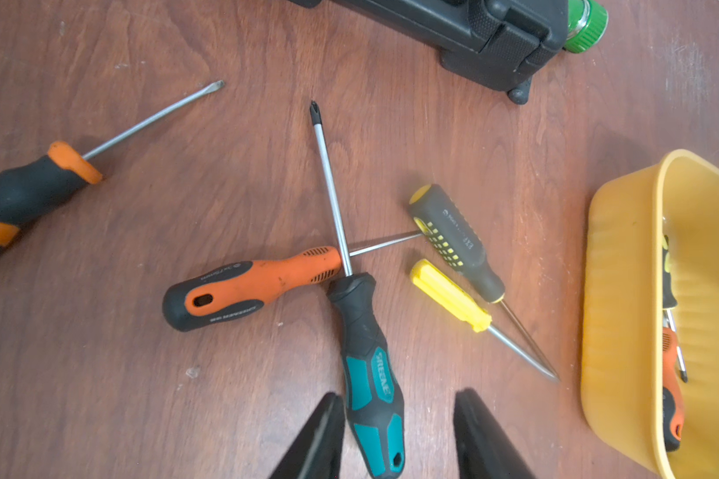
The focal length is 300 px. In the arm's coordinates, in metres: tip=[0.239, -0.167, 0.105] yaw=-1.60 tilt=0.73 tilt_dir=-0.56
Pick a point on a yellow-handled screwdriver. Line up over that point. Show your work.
Yellow-handled screwdriver: at (433, 282)
Spot straight below the gripper: (347, 351)
Offset right in the image ≈ 0.057 m
Offset up in the image ≈ 0.034 m
Image right, in the arm's axes = (cos(yaw), sin(yaw)) = (cos(-1.60), sin(-1.60)) = (-0.029, -1.000)
Image up, in the arm's axes = (-sin(yaw), cos(yaw)) = (1.000, -0.029)
Move = offset right · image right + offset up · image up = 0.057 · (-0.029, -1.000) + 0.034 · (1.000, -0.029) = (0.032, -0.058) m
Goal = tip + move = (0.239, -0.167) + (0.032, -0.058) = (0.271, -0.225) m
Length of the move = √(0.032² + (-0.058)²) = 0.066 m
Lined up before moving (within 0.02 m)? 0.066 ≥ 0.02, so no
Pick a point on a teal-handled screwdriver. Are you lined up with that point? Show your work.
Teal-handled screwdriver: at (375, 394)
Spot straight below the gripper: (347, 351)
Offset right in the image ≈ 0.014 m
Offset up in the image ≈ -0.021 m
Image right, in the arm's axes = (cos(yaw), sin(yaw)) = (cos(-1.60), sin(-1.60)) = (-0.029, -1.000)
Image up, in the arm's axes = (-sin(yaw), cos(yaw)) = (1.000, -0.029)
Move = offset right · image right + offset up · image up = 0.014 · (-0.029, -1.000) + (-0.021) · (1.000, -0.029) = (-0.021, -0.013) m
Goal = tip + move = (0.239, -0.167) + (-0.021, -0.013) = (0.218, -0.180) m
Length of the move = √((-0.021)² + (-0.013)²) = 0.025 m
Lined up (within 0.02 m)? 0.025 ≥ 0.02, so no
